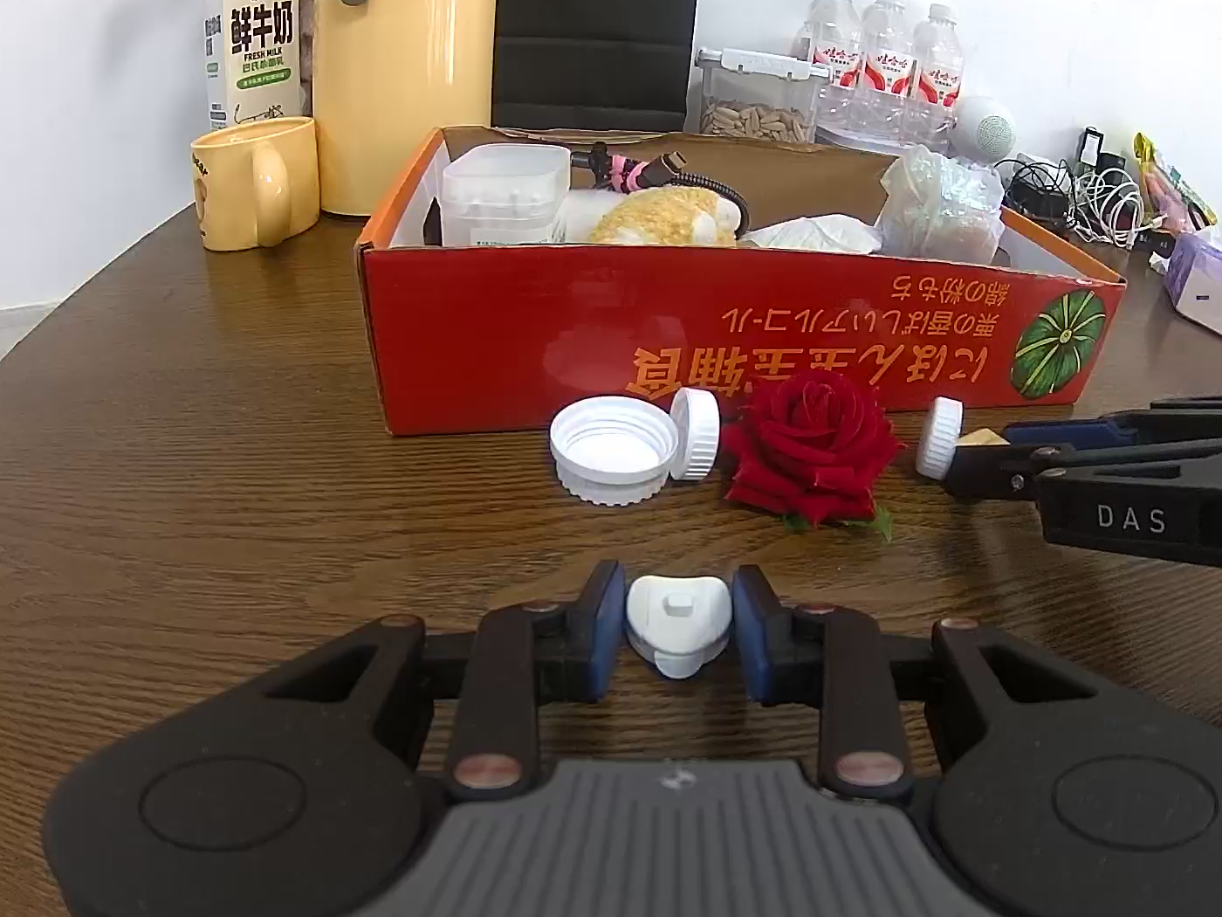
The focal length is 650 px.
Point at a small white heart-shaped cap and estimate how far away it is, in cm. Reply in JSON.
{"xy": [677, 619], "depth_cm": 14.1}
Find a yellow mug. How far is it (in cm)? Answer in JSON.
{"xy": [254, 191], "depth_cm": 31.4}
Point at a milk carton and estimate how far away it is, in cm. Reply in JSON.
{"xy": [254, 38], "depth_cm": 37.7}
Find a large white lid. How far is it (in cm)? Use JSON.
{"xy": [612, 449], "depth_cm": 20.1}
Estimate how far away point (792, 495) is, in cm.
19.6
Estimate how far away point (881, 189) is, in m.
0.442
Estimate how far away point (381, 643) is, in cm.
8.6
